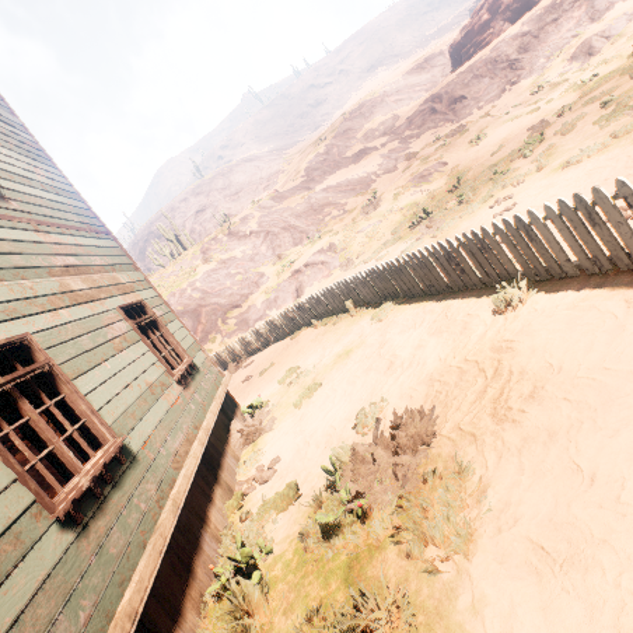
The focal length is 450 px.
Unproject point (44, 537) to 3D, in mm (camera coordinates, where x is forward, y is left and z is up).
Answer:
(3498, 1964, -1573)

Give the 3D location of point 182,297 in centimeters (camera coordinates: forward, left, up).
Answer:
(3103, 907, 146)

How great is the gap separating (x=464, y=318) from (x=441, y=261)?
148cm

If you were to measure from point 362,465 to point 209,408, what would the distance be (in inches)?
172

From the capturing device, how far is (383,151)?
3985 cm

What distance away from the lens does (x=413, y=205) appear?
22.2 metres

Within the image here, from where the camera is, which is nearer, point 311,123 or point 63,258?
point 63,258

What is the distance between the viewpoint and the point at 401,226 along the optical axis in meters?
21.2

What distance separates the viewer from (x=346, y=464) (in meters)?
4.97

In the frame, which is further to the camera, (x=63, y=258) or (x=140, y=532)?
(x=63, y=258)

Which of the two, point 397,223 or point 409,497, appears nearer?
point 409,497

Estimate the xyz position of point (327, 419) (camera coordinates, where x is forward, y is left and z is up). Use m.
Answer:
(7.12, -0.18, -1.55)

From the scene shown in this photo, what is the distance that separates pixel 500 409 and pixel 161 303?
7557mm

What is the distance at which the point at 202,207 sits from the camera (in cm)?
6341

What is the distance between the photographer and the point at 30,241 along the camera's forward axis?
622cm

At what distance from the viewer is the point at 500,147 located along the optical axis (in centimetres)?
1948

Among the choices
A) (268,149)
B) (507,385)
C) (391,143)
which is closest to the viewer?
(507,385)

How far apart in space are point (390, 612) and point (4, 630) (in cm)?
228

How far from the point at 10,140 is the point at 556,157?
516 inches

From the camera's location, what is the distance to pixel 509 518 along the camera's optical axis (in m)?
3.15

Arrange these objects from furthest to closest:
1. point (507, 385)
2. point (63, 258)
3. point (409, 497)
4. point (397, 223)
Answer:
1. point (397, 223)
2. point (63, 258)
3. point (507, 385)
4. point (409, 497)

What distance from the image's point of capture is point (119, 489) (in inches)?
181

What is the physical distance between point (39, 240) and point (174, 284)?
90.5ft
